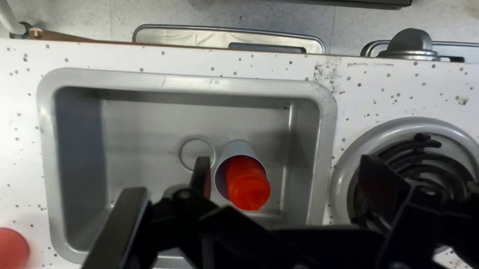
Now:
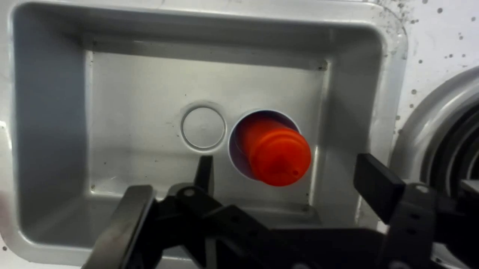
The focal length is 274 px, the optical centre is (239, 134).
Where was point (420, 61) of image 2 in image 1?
[346, 119]
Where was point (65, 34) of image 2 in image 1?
[86, 93]
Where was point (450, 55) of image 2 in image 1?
[368, 114]
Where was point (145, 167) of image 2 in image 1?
[153, 186]
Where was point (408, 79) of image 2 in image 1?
[339, 131]
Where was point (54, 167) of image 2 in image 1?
[85, 193]
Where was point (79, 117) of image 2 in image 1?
[99, 152]
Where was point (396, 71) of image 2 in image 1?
[330, 127]
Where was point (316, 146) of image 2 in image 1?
[283, 166]
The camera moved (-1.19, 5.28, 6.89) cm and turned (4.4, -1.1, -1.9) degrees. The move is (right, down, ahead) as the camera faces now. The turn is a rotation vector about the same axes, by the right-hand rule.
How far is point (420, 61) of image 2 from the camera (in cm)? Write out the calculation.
Match in image 1: (346, 119)
Lens distortion: small
Without the rotation = (346, 119) rotated by (-4.4, 1.1, 1.9) degrees = (352, 144)
Shift in y = 144 - 61 = 83 px
Pixels from centre = 144 - 134 = 10 px
Depth = (focal length * move down - pixels from centre * move ahead) / shift = (274 * 5.28 - 10 * 6.89) / 83 = (1446.72 - 68.9) / 83 = 1377.82 / 83 = 16.6 cm
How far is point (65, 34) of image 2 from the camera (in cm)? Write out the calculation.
Match in image 1: (86, 93)
Lens distortion: small
Without the rotation = (86, 93) rotated by (-4.4, 1.1, 1.9) degrees = (95, 110)
Shift in y = 110 - 34 = 76 px
Pixels from centre = 110 - 134 = -24 px
Depth = (focal length * move down - pixels from centre * move ahead) / shift = (274 * 5.28 - (-24) * 6.89) / 76 = (1446.72 - (-165.36)) / 76 = 1612.08 / 76 = 21.2 cm
